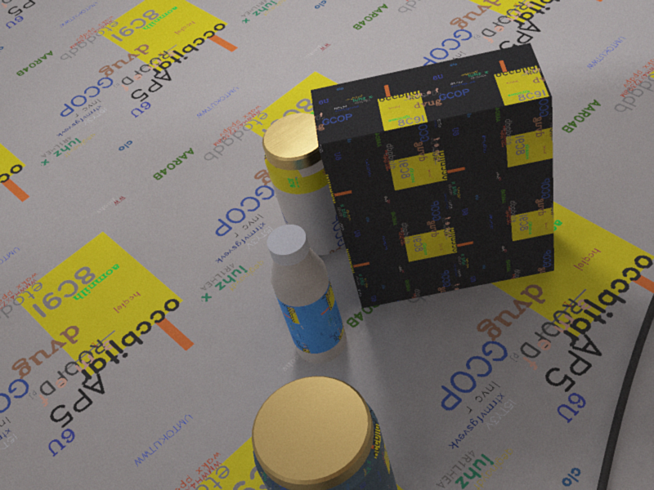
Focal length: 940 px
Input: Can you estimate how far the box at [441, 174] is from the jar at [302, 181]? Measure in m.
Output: 0.14
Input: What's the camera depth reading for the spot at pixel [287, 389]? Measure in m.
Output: 0.64
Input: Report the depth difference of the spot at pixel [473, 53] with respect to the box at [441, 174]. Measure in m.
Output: 0.31
